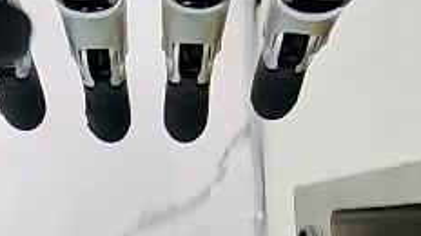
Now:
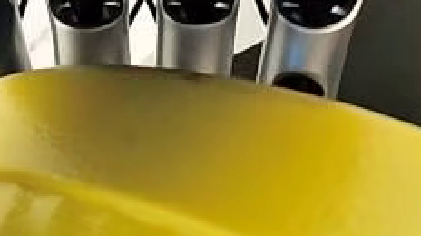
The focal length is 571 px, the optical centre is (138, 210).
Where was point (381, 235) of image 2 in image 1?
out of view
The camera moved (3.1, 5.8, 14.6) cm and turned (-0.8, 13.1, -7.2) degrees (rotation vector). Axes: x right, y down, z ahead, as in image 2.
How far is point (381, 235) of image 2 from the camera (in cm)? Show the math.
In image 1: out of view, so can't triangulate
Depth: about 7.3 cm
